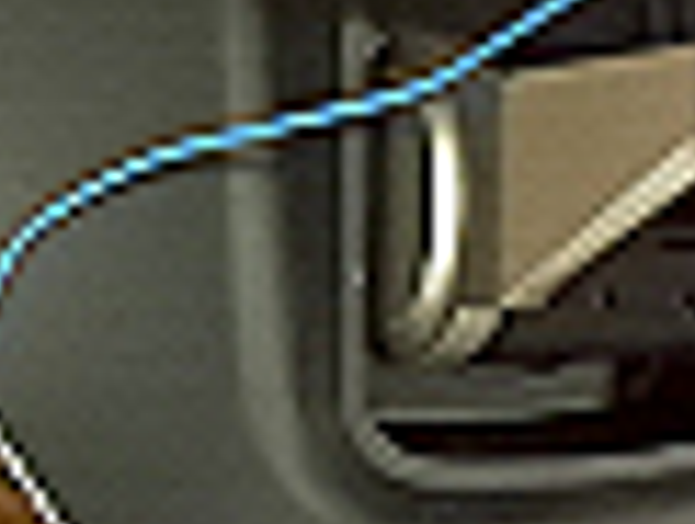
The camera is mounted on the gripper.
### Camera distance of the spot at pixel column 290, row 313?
I'd say 39.7 centimetres.

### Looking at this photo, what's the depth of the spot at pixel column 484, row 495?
I'd say 42.7 centimetres.

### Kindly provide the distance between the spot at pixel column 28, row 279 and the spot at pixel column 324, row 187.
It's about 11.6 centimetres.

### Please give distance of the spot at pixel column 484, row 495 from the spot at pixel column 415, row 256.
12.7 centimetres or so.

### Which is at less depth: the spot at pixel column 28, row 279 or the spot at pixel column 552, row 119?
The spot at pixel column 552, row 119, by the look of it.

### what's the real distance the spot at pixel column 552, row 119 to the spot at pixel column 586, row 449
Around 17.5 centimetres, point to point.

